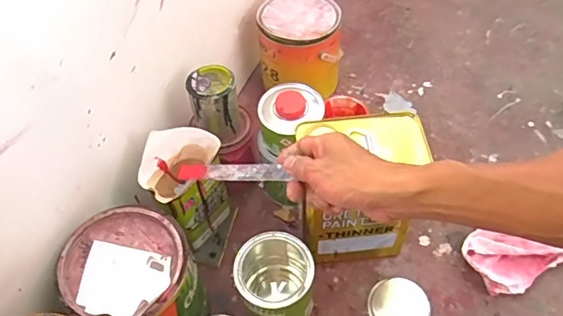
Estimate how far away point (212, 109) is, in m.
0.735
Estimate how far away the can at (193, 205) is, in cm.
76.4
